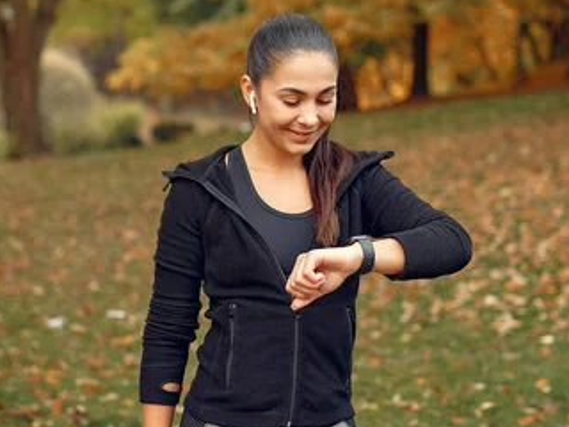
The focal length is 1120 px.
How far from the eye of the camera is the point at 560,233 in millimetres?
11732

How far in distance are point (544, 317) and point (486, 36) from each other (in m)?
24.0

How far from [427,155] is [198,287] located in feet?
48.4

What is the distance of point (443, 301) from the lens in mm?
10298

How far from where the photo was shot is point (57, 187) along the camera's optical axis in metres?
19.5

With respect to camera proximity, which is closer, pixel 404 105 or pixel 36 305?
pixel 36 305

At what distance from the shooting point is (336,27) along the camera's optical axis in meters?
26.3

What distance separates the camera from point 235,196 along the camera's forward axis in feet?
8.84

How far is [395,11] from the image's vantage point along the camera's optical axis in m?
26.0

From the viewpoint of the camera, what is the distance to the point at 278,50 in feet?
8.57

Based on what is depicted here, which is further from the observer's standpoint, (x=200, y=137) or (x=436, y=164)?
(x=200, y=137)

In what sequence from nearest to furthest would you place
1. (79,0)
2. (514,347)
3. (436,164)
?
1. (514,347)
2. (436,164)
3. (79,0)

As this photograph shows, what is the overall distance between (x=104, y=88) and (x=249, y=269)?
5605 cm

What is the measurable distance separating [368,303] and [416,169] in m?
5.88

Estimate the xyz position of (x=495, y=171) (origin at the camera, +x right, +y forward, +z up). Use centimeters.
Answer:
(287, 1519, 57)

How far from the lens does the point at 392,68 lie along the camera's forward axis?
41096 mm

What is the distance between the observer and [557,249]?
1121 cm

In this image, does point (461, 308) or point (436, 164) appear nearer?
point (461, 308)

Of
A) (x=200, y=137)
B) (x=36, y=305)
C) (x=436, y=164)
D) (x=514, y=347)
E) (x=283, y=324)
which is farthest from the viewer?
(x=200, y=137)

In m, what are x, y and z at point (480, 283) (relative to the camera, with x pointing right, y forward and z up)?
(1.87, 10.60, -0.67)

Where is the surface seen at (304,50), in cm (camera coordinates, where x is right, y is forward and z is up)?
(5, 260, 38)

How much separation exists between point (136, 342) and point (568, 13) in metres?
21.5

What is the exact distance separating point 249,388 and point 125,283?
9716mm
